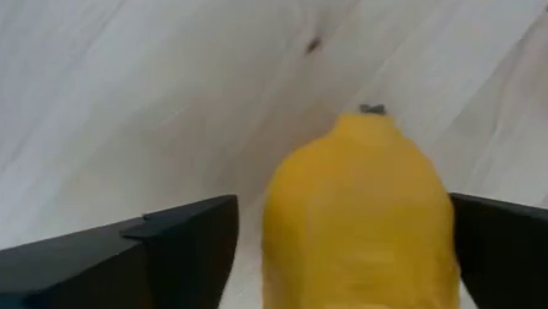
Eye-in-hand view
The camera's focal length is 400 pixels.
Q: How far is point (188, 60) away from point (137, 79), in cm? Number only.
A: 1.4
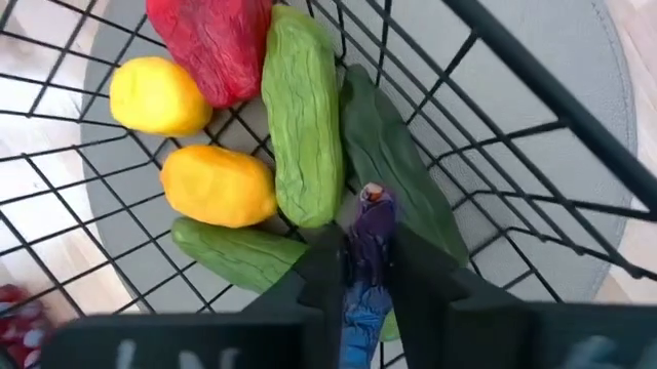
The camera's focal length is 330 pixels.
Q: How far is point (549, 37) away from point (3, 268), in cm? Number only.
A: 49.5
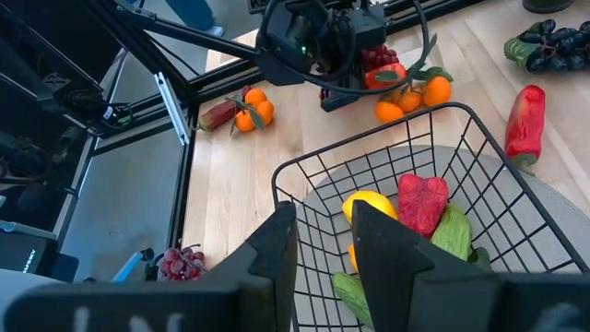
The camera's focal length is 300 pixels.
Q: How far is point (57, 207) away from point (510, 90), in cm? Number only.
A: 238.0
